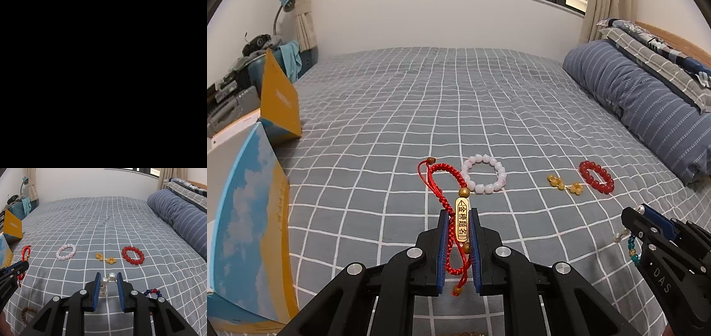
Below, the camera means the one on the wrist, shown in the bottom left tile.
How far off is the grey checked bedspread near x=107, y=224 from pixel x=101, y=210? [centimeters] Somewhere around 27.3 cm.
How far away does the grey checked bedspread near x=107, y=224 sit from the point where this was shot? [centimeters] The camera is 46.0 cm from the grey checked bedspread near x=107, y=224.
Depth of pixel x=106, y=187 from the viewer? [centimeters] Looks like 86.9 cm.
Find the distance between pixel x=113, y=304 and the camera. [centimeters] The camera is 15.6 cm from pixel x=113, y=304.
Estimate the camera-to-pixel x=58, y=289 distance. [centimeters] Maybe 17.4 cm.
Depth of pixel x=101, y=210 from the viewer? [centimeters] About 65.9 cm from the camera.
